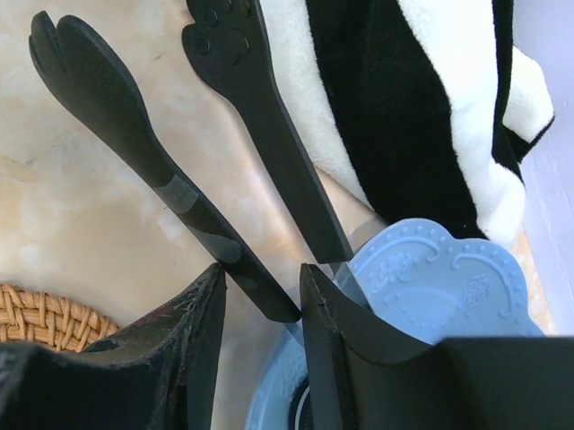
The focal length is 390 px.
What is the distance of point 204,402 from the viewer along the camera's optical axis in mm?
96

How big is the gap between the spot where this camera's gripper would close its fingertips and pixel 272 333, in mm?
45

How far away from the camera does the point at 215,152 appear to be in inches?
6.68

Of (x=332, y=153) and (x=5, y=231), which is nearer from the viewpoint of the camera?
(x=5, y=231)

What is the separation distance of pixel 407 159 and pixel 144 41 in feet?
0.434

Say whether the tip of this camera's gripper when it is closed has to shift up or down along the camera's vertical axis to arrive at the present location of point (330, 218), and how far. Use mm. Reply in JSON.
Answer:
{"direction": "up", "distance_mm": 20}

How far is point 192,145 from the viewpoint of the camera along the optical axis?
16.4cm

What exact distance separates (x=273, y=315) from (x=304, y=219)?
4.3cm

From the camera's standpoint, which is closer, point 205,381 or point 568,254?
point 205,381

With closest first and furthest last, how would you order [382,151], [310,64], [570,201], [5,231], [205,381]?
[205,381] < [5,231] < [310,64] < [382,151] < [570,201]

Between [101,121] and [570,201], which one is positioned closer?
[101,121]

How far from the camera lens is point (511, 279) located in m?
0.258

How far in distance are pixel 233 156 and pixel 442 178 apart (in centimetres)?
11.4

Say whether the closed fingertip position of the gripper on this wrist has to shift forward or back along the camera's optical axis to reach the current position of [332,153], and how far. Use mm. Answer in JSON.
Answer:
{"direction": "forward", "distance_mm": 38}

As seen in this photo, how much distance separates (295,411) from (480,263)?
0.150 metres

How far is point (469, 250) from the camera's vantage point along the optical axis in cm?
23.8

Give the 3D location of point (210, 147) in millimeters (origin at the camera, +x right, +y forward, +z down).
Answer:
(-34, 169, -30)

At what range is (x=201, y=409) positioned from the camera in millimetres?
92

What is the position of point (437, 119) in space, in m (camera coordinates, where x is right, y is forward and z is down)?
(0.073, 0.192, -0.047)

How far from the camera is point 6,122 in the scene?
0.127 m

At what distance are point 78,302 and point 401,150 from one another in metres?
0.156

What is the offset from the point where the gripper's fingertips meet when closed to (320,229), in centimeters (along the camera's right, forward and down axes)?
(2.3, 1.6, -1.5)

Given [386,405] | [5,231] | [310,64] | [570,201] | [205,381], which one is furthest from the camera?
[570,201]

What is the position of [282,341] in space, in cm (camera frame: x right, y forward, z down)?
(-0.2, 16.7, 5.5)

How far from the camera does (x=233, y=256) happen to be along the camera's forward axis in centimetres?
13.5

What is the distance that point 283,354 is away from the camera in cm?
16.9

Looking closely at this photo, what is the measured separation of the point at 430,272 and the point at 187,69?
0.173m
